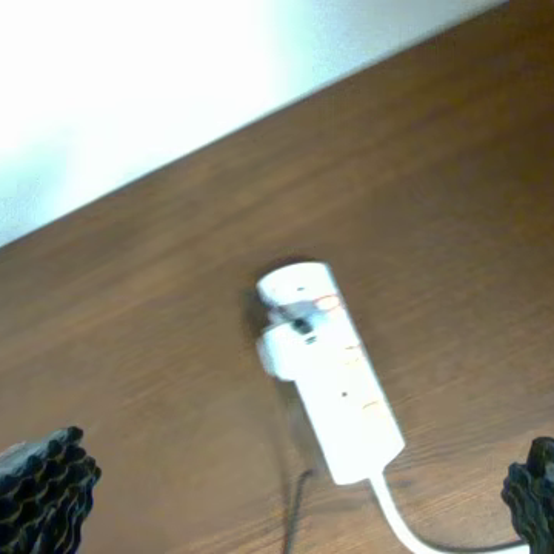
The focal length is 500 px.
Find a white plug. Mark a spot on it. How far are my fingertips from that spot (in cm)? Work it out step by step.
Where the fingertips would meet: at (307, 459), depth: about 9.5 cm
White plug: at (310, 347), depth: about 43.6 cm
Forward = object depth - fingertip depth = 43.6 - 9.5 = 34.1 cm
Right of the fingertips: about 0.2 cm
Down from the fingertips: about 2.7 cm
Total distance = sqrt(forward^2 + right^2 + down^2) = sqrt(34.1^2 + 0.2^2 + 2.7^2) = 34.2 cm
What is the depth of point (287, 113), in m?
0.580
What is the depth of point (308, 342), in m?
0.437
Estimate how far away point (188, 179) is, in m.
0.579
